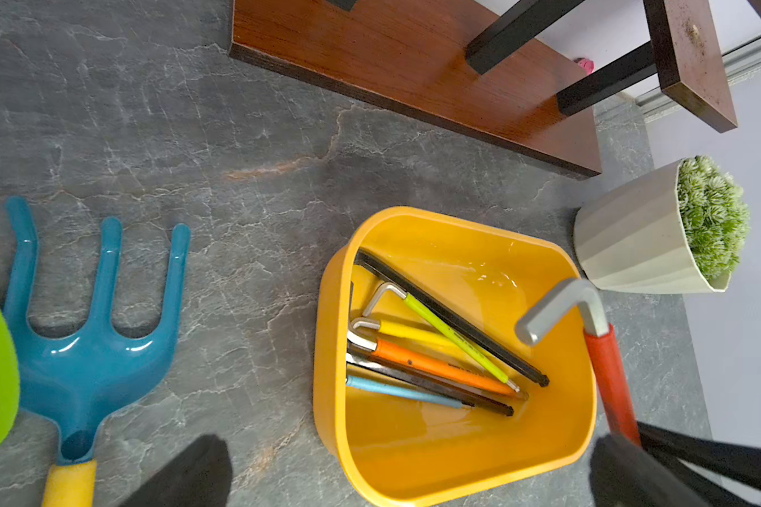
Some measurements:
1. Give the straight-line distance between the blue hand rake at (x=88, y=372) and the tool tip. (in mm)
181mm
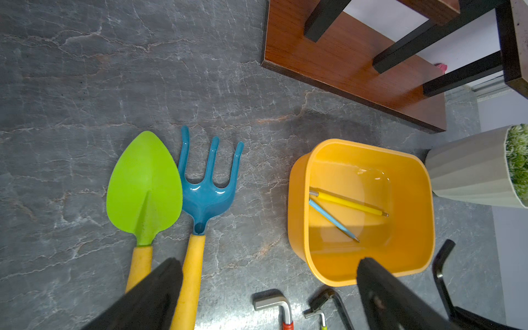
2. Give the straight-line distance between the green trowel at (x=143, y=196) and the tool tip. (in mm)
170mm
